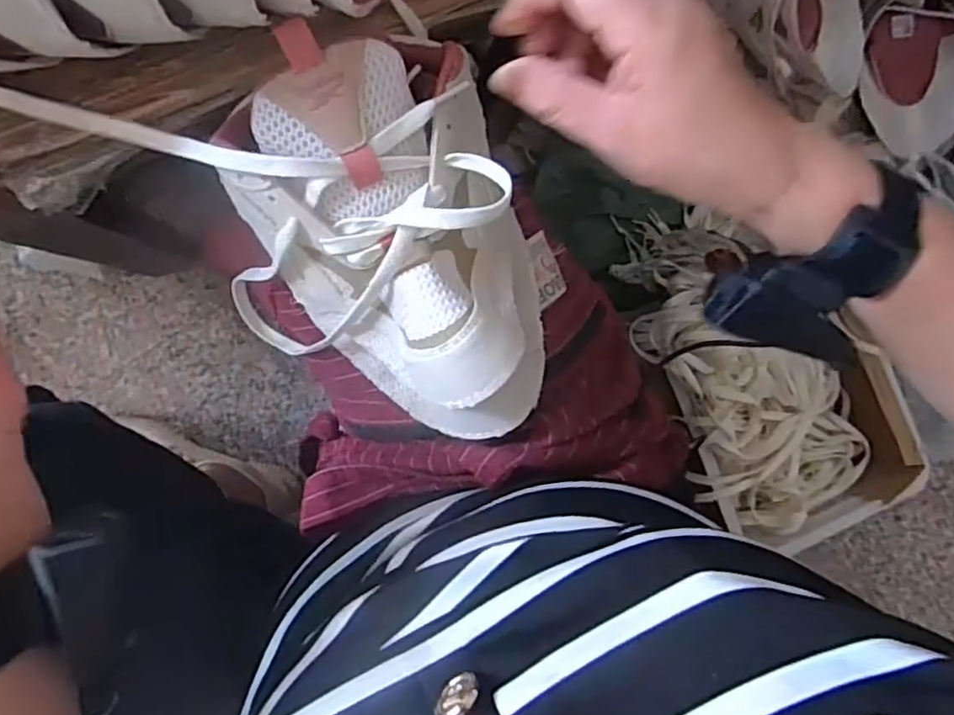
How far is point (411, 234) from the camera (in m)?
0.312
